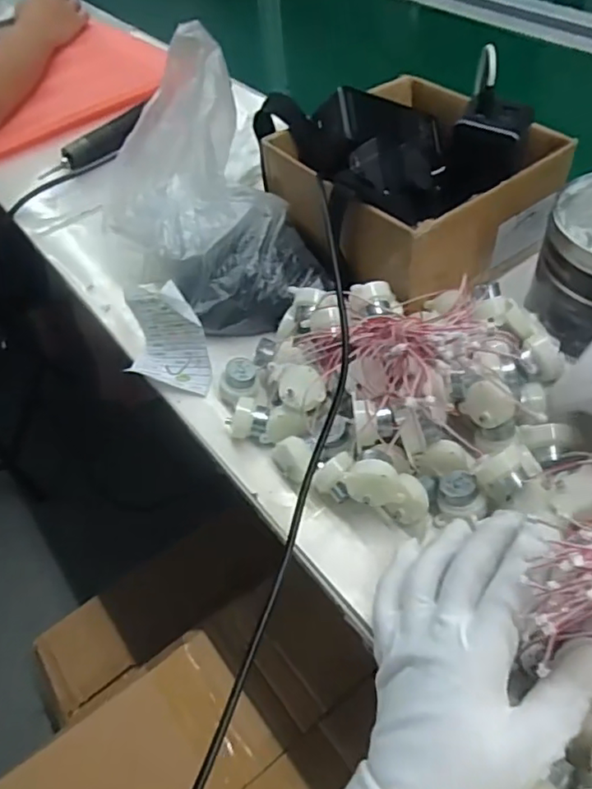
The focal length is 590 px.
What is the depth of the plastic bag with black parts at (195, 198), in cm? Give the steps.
Edges: (171, 41), (290, 301)
Actual size ≈ 25.6 cm
Size in the image = √((290 - 171)² + (301 - 41)²) = 286 px
Depth = focal length × actual size / size in the image = 590 × 25.6 / 286 = 52.8 cm
